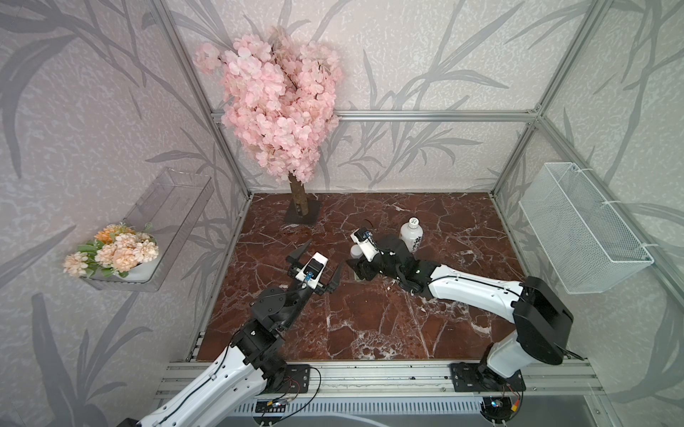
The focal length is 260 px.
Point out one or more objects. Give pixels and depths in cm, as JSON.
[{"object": "pink blossom artificial tree", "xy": [291, 124], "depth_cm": 65.0}, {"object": "dark metal tree base plate", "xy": [292, 216], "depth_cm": 113.5}]
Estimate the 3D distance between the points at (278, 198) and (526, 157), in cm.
107.9
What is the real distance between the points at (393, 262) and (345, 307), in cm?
34.5
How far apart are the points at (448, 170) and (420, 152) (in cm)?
17.5
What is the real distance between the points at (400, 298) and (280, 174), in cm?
59.4
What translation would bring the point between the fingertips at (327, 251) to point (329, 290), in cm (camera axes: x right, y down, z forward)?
0.8, 9.3, -3.0
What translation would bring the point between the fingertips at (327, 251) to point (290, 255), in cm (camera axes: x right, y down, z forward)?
-8.2, 0.1, -6.3
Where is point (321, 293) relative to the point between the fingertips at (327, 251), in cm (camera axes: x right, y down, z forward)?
-0.8, 9.4, -5.4
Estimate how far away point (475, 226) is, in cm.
110.5
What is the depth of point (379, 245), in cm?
64.1
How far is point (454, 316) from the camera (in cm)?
86.8
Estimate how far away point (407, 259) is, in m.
0.64
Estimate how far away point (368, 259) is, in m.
0.72
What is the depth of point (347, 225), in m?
1.11
